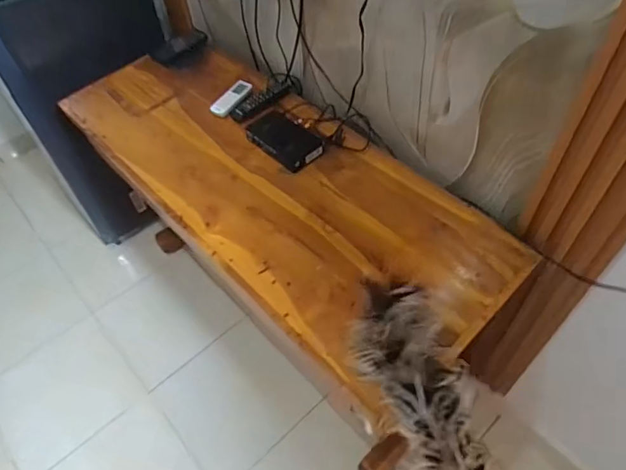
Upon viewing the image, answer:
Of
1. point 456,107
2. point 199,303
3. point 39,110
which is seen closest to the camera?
point 456,107

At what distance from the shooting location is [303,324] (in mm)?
807

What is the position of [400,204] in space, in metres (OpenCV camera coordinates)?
(0.186, -0.064, 0.973)

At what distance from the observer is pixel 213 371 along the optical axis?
159.4 cm

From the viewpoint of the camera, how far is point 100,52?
1.412 metres

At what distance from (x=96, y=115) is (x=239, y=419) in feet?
3.499

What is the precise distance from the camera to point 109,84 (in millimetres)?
1325

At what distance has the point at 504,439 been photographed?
4.470 ft

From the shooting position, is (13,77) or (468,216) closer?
(468,216)

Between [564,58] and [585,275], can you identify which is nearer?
[564,58]

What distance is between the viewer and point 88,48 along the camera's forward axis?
138.2cm

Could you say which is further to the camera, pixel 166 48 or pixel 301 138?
pixel 166 48

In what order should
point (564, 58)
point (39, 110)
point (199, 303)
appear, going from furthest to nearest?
point (199, 303) > point (39, 110) > point (564, 58)

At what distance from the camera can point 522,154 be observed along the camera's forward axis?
83.3 cm

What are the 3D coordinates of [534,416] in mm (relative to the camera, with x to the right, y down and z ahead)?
(640, 523, 1318)

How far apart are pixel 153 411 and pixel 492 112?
1368 mm

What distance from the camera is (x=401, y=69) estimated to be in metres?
0.943

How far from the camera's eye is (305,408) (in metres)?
1.546

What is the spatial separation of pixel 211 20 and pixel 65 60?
451mm

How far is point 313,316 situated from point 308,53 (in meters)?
0.677

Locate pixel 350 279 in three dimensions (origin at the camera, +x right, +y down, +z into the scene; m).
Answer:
(0.068, 0.081, 0.841)

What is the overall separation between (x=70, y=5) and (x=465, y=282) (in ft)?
4.247

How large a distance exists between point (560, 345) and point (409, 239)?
674 millimetres
